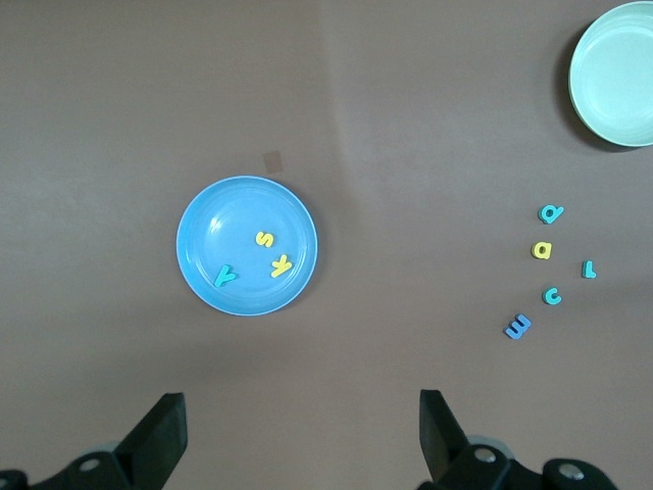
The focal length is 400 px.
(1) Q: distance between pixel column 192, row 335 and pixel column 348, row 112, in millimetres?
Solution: 398
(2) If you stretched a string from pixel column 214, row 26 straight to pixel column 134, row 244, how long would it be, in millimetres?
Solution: 332
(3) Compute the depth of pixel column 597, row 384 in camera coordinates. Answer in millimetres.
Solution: 608
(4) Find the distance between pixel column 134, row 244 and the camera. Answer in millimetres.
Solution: 575
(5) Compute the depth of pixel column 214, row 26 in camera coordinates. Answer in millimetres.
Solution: 552
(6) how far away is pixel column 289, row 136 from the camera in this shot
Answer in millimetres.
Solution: 567
